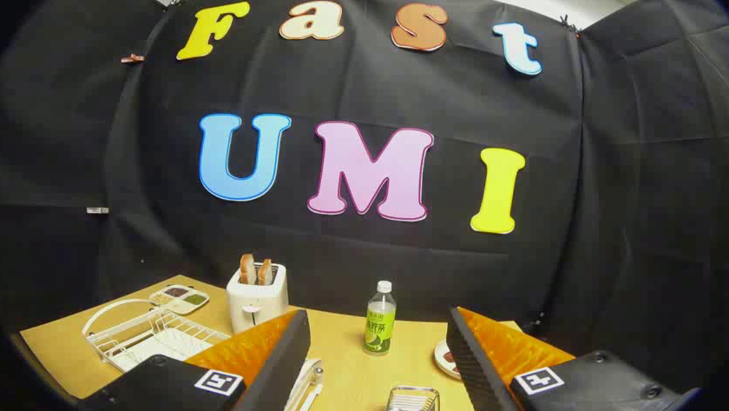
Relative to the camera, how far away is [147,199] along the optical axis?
78.3 centimetres

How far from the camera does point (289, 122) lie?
0.76 meters

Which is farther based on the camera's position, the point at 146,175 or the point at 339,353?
the point at 146,175

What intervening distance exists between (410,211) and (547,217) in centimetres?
47.5

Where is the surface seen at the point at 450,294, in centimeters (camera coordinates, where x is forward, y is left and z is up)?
(81.2, -26.3, -32.0)

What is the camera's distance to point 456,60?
758 millimetres

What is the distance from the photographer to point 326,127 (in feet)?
2.50

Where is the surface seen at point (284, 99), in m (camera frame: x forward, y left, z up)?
(0.758, 0.240, 0.352)

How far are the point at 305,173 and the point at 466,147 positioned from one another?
470 mm

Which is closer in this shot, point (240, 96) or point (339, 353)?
point (339, 353)

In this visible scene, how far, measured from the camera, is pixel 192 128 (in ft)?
2.50

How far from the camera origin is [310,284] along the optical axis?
806 mm

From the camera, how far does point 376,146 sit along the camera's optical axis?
2.529 ft

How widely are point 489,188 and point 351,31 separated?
0.71 metres

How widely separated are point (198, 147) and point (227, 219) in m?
0.28

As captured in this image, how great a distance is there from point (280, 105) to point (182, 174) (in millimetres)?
404

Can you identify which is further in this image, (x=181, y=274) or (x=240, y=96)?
(x=181, y=274)

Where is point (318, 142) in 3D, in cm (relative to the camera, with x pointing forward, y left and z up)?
(76.9, 13.1, 19.8)

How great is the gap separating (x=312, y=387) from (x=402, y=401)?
7.27 inches

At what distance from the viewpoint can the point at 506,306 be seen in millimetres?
827

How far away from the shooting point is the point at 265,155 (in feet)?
2.53
